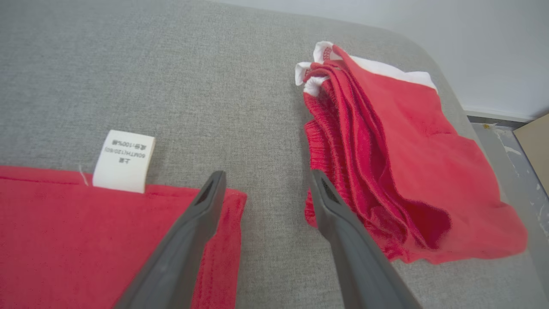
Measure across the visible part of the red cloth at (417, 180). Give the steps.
Physical span ≈ 17.4 cm
Endpoints: (316, 62), (484, 258)
Apparent span = √((484 - 316)² + (258 - 62)²) = 258 px
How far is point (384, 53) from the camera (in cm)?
26.4
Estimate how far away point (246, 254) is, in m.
0.125
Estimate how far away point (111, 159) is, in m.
0.112
